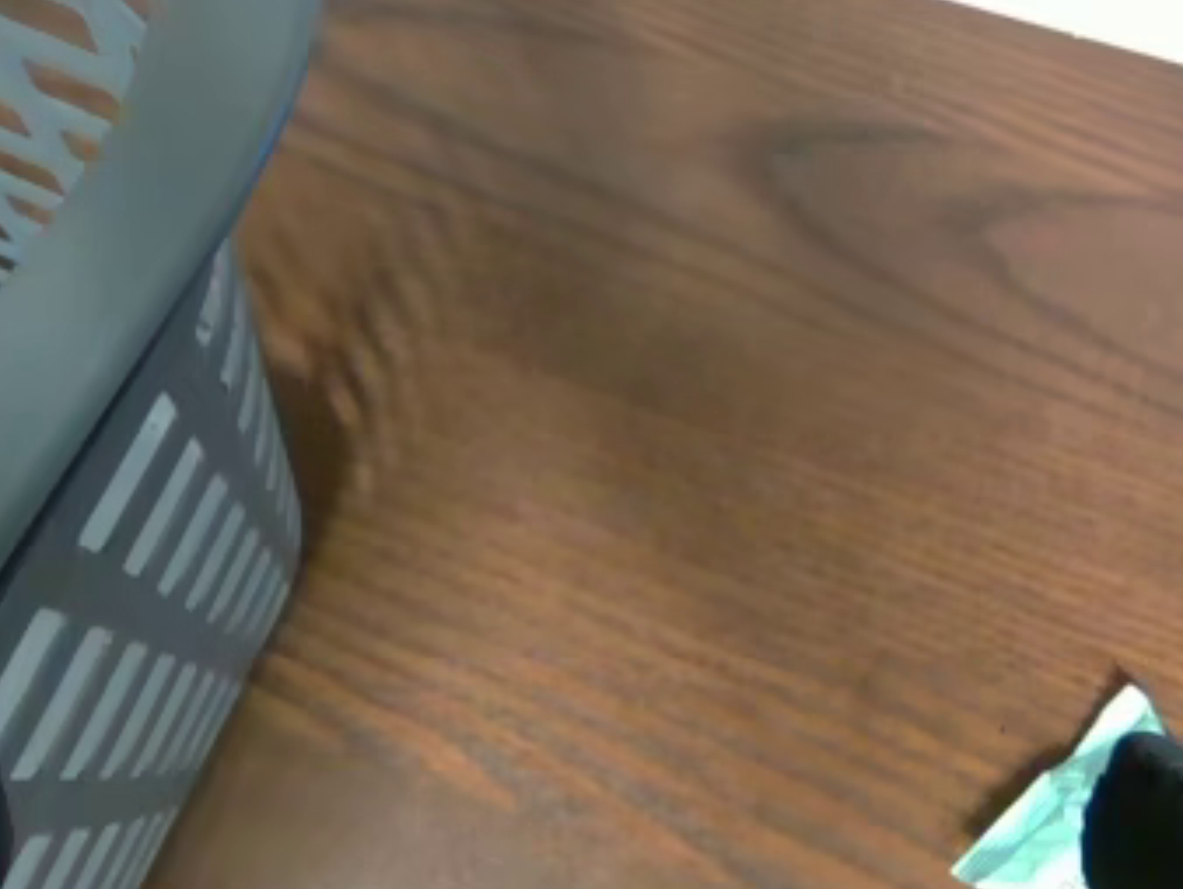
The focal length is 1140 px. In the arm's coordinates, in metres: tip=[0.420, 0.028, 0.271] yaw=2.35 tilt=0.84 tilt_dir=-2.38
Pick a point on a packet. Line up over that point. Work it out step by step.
Packet: pixel (1027, 859)
Spot straight below the gripper: (505, 837)
Gap right in the image: about 0.163 m
Gap up in the image: about -0.005 m
Image right, in the arm's axes = (cos(yaw), sin(yaw)) = (cos(2.35), sin(2.35)) = (-0.703, 0.711)
Image up, in the arm's axes = (-sin(yaw), cos(yaw)) = (-0.711, -0.703)
Move = gap right * image right + gap up * image up = 0.163 * (-0.703, 0.711) + (-0.005) * (-0.711, -0.703) = (-0.111, 0.119) m
Target = tip + move = (0.420, 0.028) + (-0.111, 0.119) = (0.309, 0.147) m
Length of the move = sqrt((-0.111)^2 + 0.119^2) = 0.163 m
Already lined up (within 0.02 m)? 0.163 >= 0.02, so no
